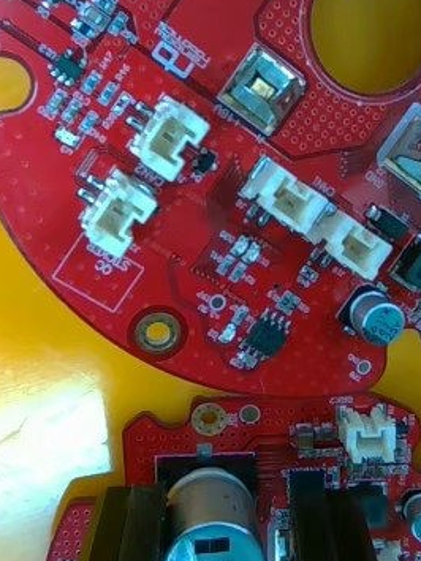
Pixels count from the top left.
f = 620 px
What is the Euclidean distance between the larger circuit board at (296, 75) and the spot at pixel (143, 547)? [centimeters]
6.8 centimeters
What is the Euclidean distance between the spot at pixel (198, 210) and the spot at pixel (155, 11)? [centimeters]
2.5 centimeters
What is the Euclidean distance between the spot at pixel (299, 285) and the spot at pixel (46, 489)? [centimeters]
6.1 centimeters
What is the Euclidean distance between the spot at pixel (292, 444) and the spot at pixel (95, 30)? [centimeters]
6.9 centimeters
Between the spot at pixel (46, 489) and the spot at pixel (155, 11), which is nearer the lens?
the spot at pixel (155, 11)
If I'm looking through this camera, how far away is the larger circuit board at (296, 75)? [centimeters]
7.6 centimeters
